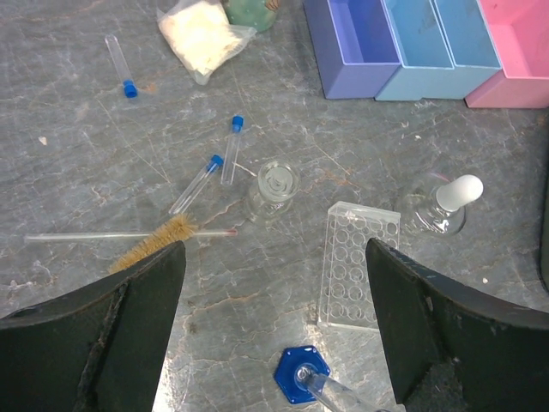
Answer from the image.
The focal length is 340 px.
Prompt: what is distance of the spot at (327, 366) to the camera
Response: 34.3 centimeters.

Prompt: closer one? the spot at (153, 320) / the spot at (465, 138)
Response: The spot at (153, 320).

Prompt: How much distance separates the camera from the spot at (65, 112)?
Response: 36.5 centimeters.

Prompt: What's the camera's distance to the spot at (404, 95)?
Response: 45.0 centimeters.

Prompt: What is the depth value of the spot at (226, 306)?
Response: 34.4 centimeters.

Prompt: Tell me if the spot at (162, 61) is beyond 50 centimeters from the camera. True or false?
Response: False.

